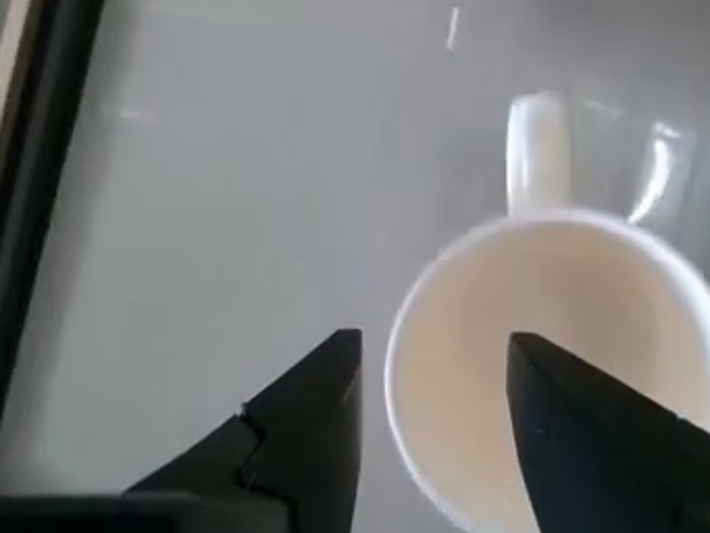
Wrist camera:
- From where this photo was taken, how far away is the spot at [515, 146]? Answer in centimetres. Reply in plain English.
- From the lens, the spot at [515, 146] is about 17.8 centimeters away.
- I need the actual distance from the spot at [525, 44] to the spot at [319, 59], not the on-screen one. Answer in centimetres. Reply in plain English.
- Taking depth into account, the spot at [525, 44] and the spot at [319, 59] are 8.0 centimeters apart.
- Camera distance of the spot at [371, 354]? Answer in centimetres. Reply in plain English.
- The photo places the spot at [371, 354] at a depth of 26.4 centimeters.
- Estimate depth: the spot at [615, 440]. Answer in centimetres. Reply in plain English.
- Looking through the camera, the spot at [615, 440] is about 6.9 centimeters away.
